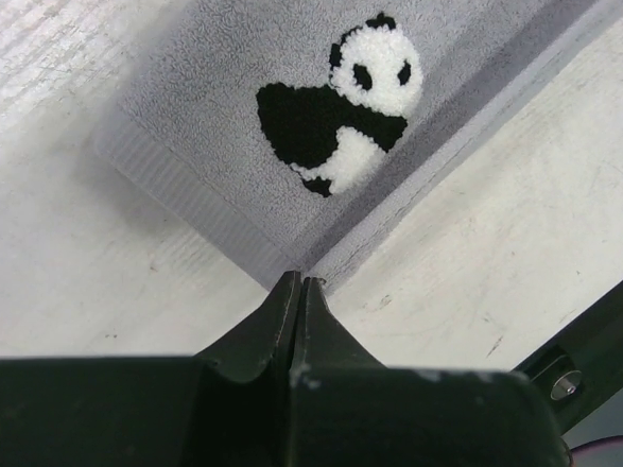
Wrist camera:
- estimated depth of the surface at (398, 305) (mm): 231
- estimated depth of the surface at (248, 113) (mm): 158
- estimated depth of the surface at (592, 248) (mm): 265
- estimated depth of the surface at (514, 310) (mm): 267
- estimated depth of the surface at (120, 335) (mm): 184
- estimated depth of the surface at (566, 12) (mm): 177
